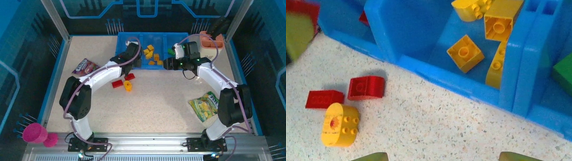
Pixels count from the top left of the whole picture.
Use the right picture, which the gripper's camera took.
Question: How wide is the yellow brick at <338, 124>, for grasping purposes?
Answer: 51 millimetres.

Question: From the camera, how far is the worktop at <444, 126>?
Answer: 261 millimetres.

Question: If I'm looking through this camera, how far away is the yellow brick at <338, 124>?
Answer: 296 millimetres.

